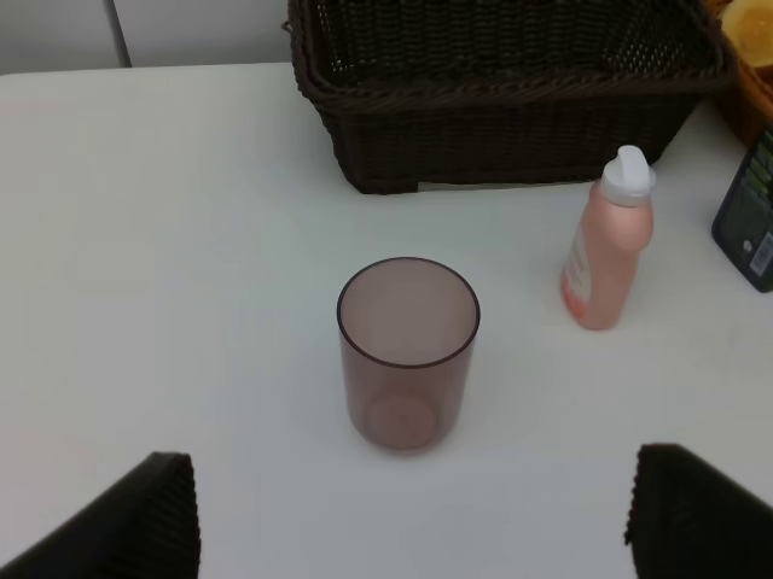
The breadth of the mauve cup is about 62 mm.
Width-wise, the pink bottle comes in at 42 mm.
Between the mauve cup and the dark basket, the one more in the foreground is the mauve cup.
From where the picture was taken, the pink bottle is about 422 mm away.
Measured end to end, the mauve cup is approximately 109 mm.
